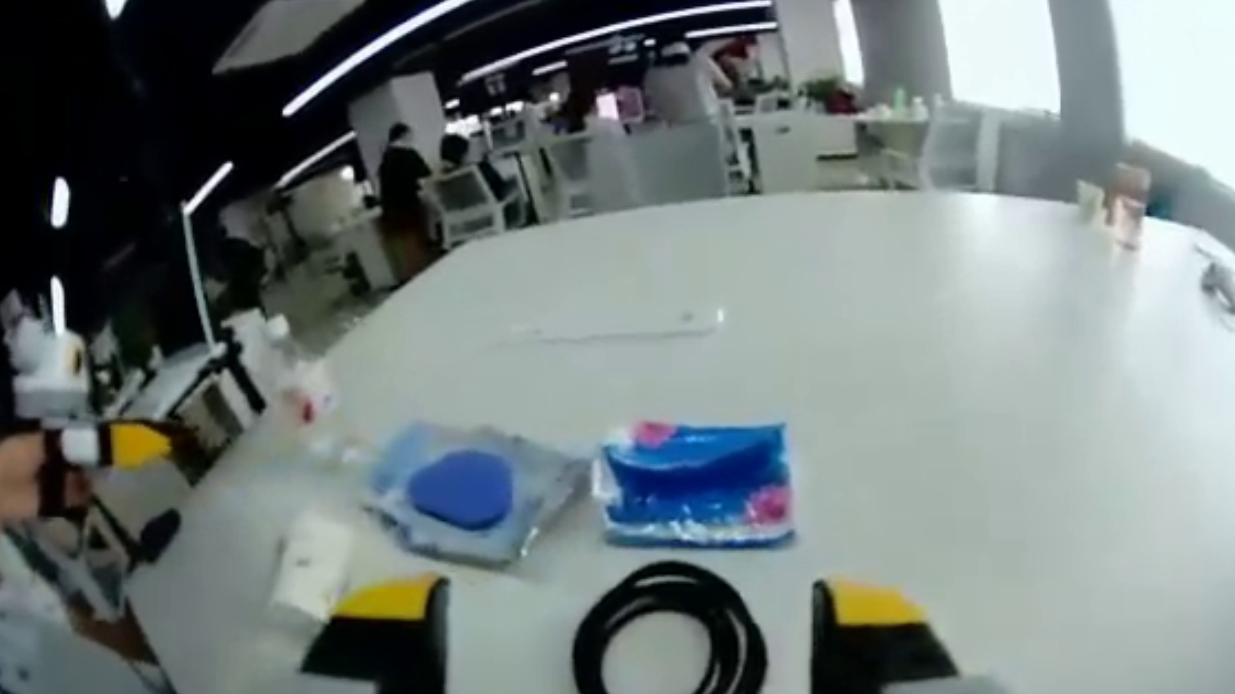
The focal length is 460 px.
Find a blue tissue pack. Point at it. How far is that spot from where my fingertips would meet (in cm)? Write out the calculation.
Where the fingertips would meet: pixel (659, 571), depth ≈ 12.8 cm
Blue tissue pack: pixel (672, 485), depth ≈ 31.5 cm
Forward = object depth − fingertip depth = 31.5 − 12.8 = 18.7 cm
Right of the fingertips ≈ 2.5 cm
Down from the fingertips ≈ 1.6 cm
Straight-line distance = √(forward² + right² + down²) = √(18.7² + 2.5² + 1.6²) = 18.9 cm
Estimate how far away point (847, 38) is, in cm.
373.6
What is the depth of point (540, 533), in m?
0.323
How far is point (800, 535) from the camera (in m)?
0.270
